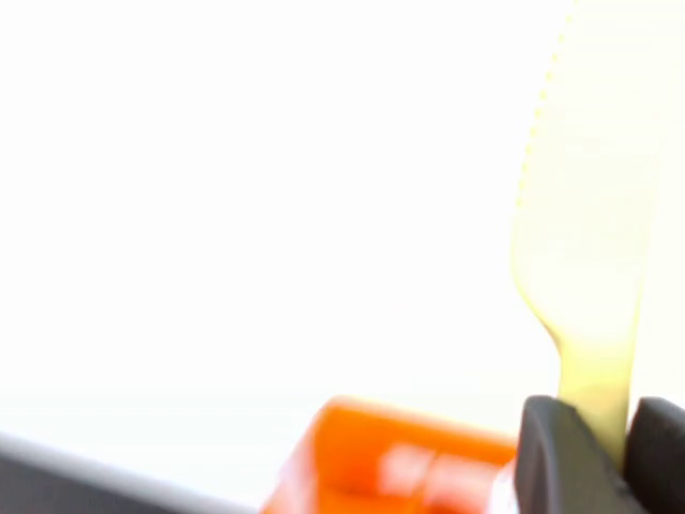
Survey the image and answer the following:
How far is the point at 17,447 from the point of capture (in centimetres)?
51.6

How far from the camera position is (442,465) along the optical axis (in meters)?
0.41

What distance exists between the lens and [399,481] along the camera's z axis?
41.3 cm

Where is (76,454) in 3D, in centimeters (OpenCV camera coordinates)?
(-20.5, 14.3, 50.9)

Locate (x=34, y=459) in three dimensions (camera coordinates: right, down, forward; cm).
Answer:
(-23.5, 14.5, 50.4)

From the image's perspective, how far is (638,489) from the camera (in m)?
0.11

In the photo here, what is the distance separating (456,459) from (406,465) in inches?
1.27

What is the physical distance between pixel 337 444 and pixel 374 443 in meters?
0.02

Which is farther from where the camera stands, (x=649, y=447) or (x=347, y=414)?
(x=347, y=414)

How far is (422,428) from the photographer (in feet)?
1.34

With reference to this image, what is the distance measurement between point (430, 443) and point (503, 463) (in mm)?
45

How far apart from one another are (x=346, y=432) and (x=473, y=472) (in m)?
0.08

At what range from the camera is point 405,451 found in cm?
41.4

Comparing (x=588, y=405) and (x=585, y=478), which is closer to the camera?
(x=585, y=478)

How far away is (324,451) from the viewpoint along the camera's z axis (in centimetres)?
41.9

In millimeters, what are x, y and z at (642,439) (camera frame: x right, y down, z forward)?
(51, 28, 111)

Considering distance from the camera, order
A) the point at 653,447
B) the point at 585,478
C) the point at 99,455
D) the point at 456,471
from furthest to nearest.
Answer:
the point at 99,455, the point at 456,471, the point at 653,447, the point at 585,478

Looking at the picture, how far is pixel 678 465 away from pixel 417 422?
31.6cm

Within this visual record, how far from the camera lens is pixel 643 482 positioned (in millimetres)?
110

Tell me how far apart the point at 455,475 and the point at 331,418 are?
0.277 feet

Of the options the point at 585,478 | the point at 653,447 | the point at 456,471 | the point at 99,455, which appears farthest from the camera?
the point at 99,455

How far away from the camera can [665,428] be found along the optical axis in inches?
4.07
